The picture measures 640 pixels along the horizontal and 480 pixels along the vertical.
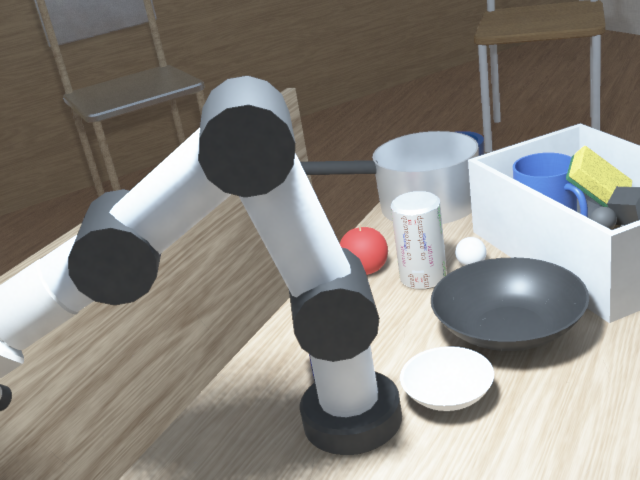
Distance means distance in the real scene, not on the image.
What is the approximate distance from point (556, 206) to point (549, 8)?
7.243 feet

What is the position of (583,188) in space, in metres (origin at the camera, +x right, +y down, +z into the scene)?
(0.354, -0.069, 1.047)

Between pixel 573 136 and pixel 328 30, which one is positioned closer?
pixel 573 136

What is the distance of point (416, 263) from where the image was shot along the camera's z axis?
104.8 cm

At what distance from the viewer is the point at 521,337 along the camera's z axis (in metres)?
0.934

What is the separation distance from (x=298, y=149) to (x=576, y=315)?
0.855 m

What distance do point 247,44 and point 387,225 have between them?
2400 millimetres

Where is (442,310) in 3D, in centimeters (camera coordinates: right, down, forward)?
(15.2, 8.7, 96.6)

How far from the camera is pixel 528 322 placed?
95.8cm

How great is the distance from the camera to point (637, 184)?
3.615 ft

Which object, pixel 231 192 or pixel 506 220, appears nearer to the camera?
pixel 231 192

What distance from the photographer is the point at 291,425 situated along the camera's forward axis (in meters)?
0.865

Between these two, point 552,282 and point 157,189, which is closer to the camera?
point 157,189

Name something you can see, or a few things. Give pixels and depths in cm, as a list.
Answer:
- pot (416, 158): 135.2 cm

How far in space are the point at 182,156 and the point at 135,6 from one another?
247.2 centimetres

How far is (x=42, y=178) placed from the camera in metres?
3.228

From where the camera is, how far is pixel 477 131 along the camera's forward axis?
3.194 metres

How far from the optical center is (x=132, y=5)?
2.947 metres
